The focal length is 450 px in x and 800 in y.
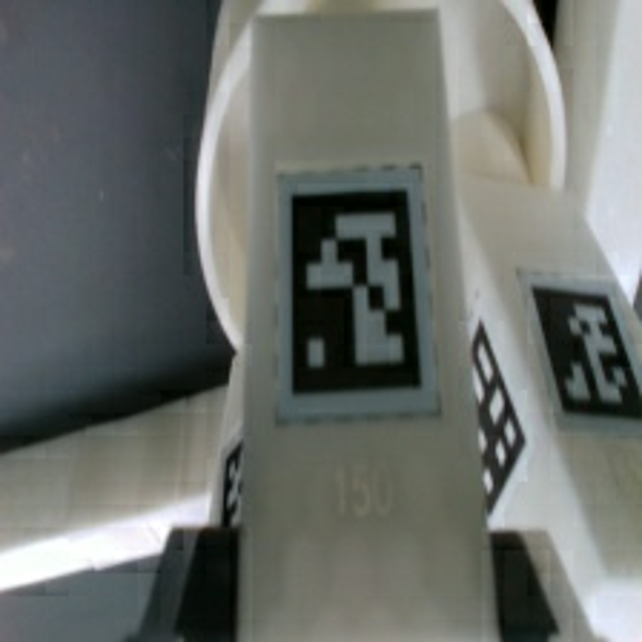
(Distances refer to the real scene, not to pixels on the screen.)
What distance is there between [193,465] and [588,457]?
0.151 metres

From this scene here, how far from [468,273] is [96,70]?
0.114 metres

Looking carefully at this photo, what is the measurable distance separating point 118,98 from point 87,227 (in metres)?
0.037

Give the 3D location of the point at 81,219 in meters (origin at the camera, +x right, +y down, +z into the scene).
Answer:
(-0.087, -0.019, 0.162)

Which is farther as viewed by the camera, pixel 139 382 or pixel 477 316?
pixel 139 382

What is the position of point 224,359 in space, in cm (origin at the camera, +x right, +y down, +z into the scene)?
(-4.5, 1.1, 20.0)

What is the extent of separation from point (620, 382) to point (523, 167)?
4.5 centimetres

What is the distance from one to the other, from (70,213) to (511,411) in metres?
0.148

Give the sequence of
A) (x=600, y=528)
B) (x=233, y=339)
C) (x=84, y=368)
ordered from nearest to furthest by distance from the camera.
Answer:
(x=600, y=528), (x=233, y=339), (x=84, y=368)

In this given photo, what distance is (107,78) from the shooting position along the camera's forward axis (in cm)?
13.9

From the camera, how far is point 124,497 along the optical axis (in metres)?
0.197

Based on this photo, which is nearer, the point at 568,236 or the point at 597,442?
the point at 597,442

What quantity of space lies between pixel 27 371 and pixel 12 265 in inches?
1.48

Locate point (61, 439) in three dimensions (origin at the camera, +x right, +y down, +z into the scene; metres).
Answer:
(-0.126, 0.033, 0.216)

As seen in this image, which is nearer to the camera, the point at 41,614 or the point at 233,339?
the point at 233,339

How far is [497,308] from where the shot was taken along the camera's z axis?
0.107m

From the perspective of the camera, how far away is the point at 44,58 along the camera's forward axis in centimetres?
13.5

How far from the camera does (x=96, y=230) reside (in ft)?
0.540

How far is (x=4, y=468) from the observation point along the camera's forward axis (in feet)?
0.712

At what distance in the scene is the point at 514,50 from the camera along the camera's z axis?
12.6cm

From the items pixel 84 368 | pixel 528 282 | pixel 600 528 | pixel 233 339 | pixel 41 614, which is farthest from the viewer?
pixel 41 614

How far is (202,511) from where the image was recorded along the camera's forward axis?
191mm

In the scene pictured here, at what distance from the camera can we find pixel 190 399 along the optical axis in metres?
0.207
